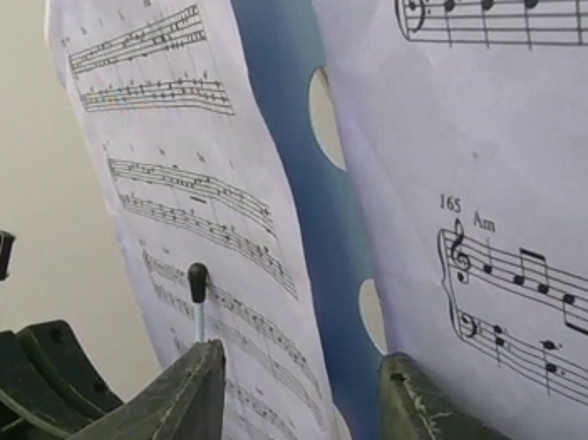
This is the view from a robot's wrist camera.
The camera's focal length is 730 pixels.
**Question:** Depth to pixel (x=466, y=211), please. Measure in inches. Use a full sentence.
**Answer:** Relative to the camera, pixel (x=466, y=211) sits at a depth of 4.2 in.

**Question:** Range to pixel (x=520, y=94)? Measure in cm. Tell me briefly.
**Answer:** The distance between the lens and pixel (x=520, y=94) is 9.1 cm.

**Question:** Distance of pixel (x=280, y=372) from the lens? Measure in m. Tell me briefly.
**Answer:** The depth of pixel (x=280, y=372) is 0.186 m.

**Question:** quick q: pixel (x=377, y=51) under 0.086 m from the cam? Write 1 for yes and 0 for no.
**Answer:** 0

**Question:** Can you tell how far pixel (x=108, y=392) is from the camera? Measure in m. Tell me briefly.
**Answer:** Pixel (x=108, y=392) lies at roughly 0.298 m from the camera.

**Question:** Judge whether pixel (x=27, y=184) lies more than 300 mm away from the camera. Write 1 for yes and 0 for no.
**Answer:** 1

